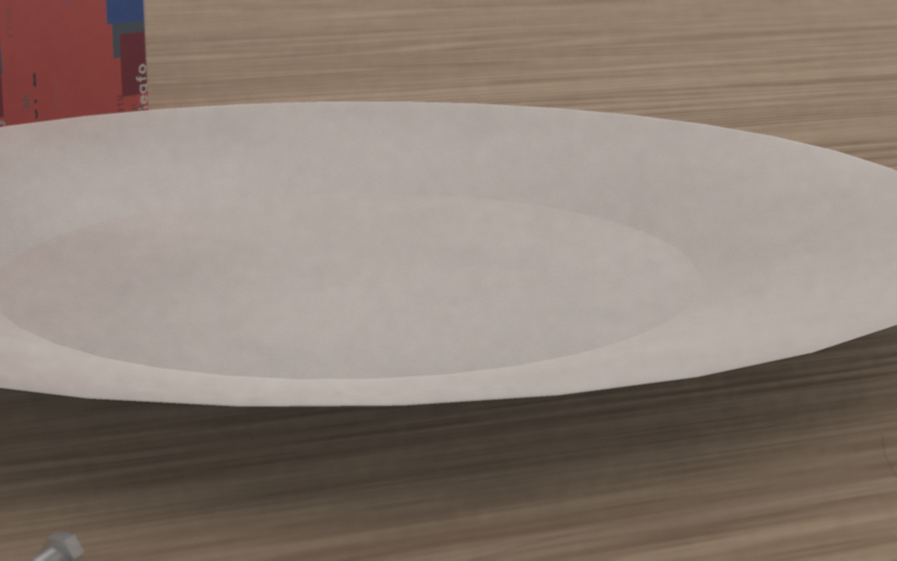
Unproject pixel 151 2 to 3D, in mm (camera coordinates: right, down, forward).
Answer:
(-150, -141, 876)

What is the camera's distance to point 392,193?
0.427 m

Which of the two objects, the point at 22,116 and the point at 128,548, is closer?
the point at 128,548

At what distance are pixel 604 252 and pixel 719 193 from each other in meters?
0.042

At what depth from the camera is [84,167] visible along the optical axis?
421 millimetres

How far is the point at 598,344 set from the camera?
308mm

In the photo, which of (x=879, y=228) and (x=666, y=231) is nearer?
(x=879, y=228)

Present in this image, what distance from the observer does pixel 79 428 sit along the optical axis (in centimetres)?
27.7

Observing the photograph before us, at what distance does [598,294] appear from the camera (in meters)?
0.339

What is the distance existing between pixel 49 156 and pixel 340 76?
0.228 meters

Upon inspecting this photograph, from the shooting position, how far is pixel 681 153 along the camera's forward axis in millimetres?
425

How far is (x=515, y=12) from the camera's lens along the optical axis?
2.749 feet

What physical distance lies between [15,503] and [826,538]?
0.114m

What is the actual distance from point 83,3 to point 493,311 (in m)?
0.239

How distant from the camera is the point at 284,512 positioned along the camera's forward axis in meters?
0.245

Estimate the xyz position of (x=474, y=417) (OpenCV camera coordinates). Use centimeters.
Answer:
(0.4, 2.2, 28.3)

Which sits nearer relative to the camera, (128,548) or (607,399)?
(128,548)

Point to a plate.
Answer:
(423, 252)
